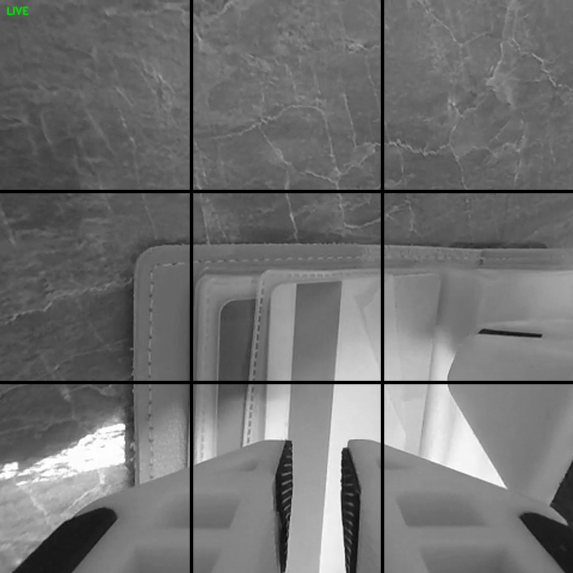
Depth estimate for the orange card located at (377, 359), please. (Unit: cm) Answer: approximately 12.7 cm
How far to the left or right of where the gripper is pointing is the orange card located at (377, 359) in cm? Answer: 1.6 cm right
